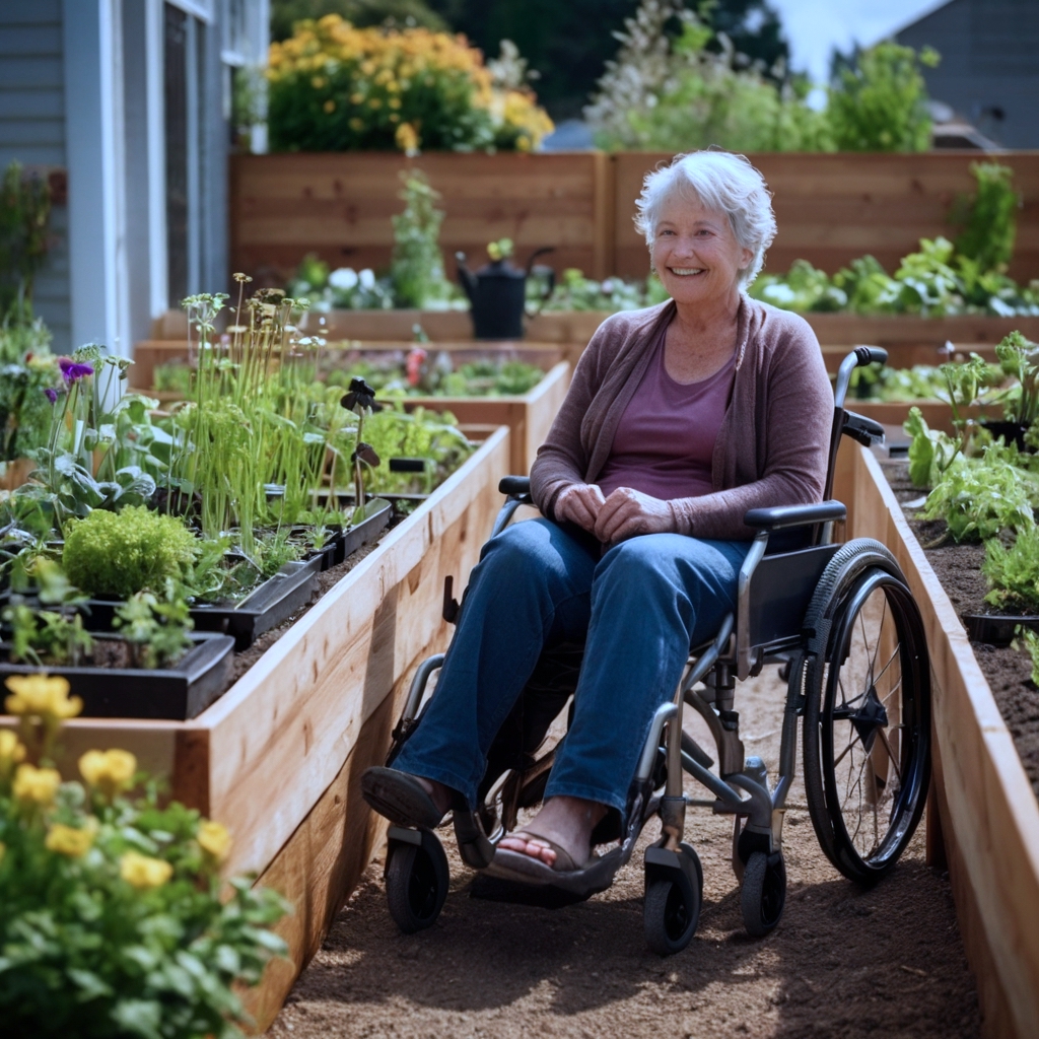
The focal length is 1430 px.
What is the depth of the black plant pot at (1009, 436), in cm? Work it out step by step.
Opposite edges: (981, 424), (1024, 441)
Real size ≈ 11.7 cm
Size in pixels = √((1024 - 981)² + (441 - 424)²) = 46 px
Distance = focal length × real size / size in pixels = 1430 × 11.7 / 46 = 363.7 cm
